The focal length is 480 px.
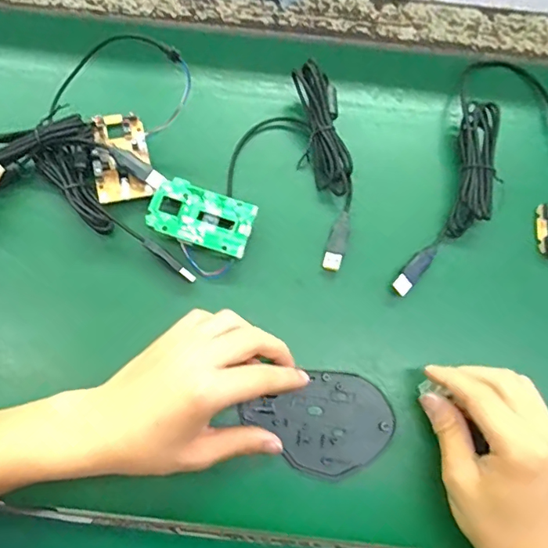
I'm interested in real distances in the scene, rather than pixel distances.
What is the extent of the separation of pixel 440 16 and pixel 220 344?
367mm

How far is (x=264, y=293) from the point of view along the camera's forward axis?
1.230 ft

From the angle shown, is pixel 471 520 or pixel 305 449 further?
pixel 305 449

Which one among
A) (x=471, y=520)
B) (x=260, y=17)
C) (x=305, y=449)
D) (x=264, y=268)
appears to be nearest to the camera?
(x=471, y=520)

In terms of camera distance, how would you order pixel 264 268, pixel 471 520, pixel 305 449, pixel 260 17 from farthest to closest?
pixel 260 17 → pixel 264 268 → pixel 305 449 → pixel 471 520

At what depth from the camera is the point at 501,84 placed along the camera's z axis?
45.0 cm

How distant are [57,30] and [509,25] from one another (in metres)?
0.40

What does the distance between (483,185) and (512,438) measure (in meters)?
0.20

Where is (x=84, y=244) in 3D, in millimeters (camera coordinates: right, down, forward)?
(-152, -23, 372)

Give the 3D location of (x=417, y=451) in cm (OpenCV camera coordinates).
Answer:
(10.3, 12.9, 35.3)

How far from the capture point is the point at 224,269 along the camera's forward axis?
1.226 feet

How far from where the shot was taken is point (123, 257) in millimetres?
375

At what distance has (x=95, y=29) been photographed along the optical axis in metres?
0.43

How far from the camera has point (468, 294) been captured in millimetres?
394

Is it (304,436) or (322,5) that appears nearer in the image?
(304,436)

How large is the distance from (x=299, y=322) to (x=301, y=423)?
76mm

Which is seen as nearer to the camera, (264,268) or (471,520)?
(471,520)

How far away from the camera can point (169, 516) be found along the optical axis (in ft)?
1.07

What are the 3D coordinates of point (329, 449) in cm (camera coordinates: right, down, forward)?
(3.9, 12.7, 34.4)

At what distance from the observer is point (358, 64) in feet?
1.44

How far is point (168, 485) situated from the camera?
1.089ft

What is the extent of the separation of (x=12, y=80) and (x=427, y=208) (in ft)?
1.22

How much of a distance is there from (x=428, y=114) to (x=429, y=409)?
0.25m
